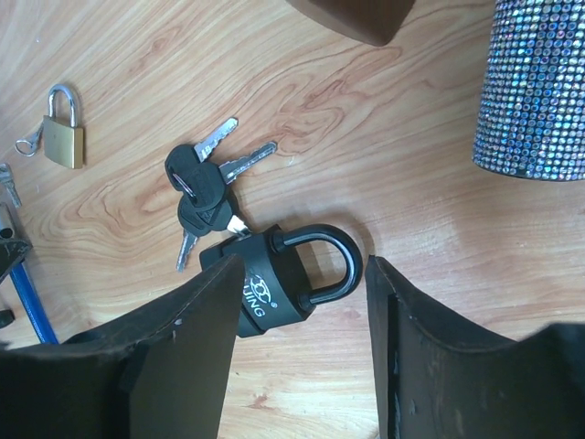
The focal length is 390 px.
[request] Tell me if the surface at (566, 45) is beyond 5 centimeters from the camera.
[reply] Yes.
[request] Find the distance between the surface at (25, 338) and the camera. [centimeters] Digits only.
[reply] 46.3
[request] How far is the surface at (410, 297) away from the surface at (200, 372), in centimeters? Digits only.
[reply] 5.4
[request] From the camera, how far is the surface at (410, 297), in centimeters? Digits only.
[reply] 9.5
